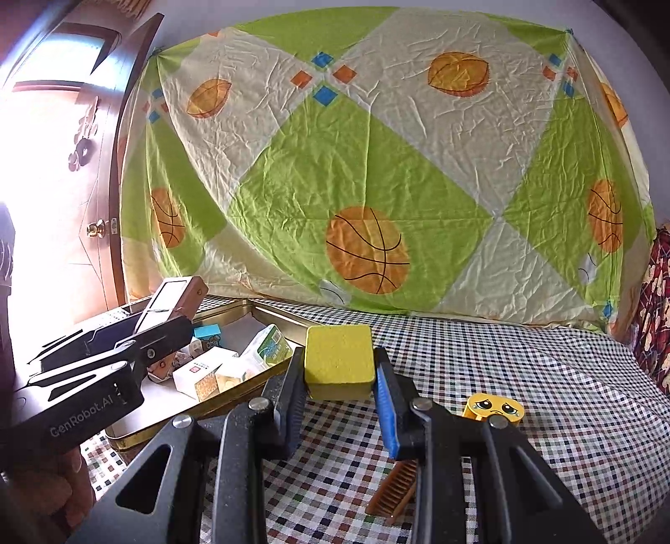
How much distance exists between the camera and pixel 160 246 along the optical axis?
565 mm

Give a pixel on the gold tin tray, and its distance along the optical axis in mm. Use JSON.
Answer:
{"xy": [268, 312], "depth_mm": 401}

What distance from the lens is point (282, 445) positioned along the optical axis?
0.063 meters

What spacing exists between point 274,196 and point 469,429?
0.490 m

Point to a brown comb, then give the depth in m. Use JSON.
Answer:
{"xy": [396, 488], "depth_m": 0.140}

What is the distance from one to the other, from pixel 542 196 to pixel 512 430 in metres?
0.491

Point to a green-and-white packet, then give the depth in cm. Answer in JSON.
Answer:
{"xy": [270, 345], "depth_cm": 27.2}

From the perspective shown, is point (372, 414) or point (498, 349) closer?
point (372, 414)

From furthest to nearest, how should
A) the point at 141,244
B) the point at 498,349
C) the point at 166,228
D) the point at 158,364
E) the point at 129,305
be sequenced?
the point at 141,244 > the point at 166,228 > the point at 129,305 > the point at 498,349 > the point at 158,364

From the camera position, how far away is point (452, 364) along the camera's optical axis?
32.4cm

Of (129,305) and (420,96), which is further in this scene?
(129,305)

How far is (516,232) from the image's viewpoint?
0.379 m

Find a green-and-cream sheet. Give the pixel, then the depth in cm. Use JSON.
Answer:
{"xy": [377, 168], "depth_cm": 41.2}

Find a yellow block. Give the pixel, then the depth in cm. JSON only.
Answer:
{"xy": [338, 356], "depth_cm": 10.6}

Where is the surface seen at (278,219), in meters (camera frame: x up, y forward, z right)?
(0.133, 0.479, -0.116)

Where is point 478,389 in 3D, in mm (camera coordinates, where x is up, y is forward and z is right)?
(-123, 261, 170)

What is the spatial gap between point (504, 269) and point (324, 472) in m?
0.434

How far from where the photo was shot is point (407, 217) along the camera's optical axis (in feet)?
1.390

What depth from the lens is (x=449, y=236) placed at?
1.360 ft

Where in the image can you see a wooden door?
(84, 188)

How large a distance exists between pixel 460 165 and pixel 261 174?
1.238ft

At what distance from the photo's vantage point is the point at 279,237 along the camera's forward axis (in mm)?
492

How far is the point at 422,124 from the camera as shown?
1.225ft
